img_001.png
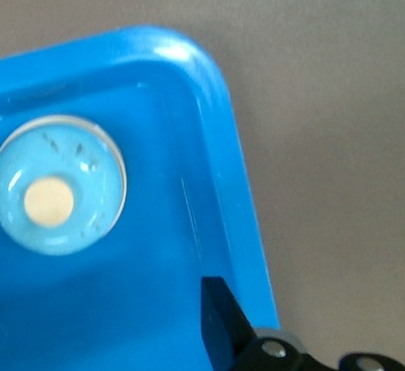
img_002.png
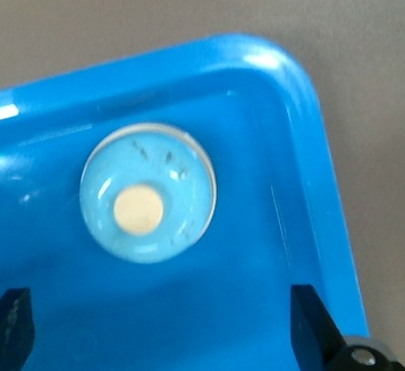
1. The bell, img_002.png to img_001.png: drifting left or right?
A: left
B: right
A
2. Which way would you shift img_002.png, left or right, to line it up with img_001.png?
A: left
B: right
A
